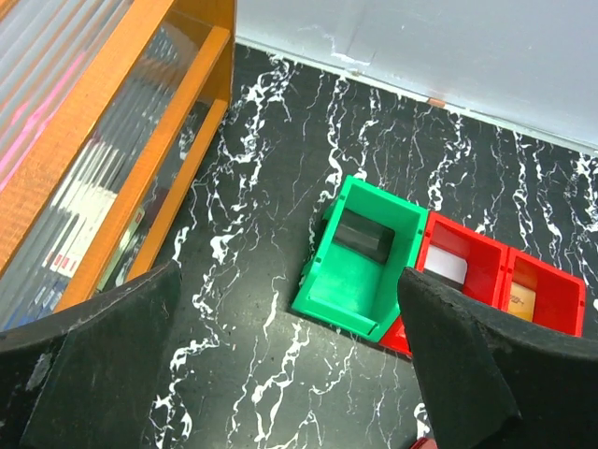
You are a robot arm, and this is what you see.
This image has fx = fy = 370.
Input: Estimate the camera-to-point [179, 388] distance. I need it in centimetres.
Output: 43.8
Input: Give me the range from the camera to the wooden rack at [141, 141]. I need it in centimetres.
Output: 35.8
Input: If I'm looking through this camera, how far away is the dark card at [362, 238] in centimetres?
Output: 53.1
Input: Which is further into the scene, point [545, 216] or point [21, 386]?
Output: point [545, 216]
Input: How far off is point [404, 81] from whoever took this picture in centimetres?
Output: 63.9
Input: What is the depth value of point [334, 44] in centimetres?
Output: 61.0
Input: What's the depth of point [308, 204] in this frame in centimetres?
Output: 54.3
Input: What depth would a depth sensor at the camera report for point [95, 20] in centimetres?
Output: 28.1
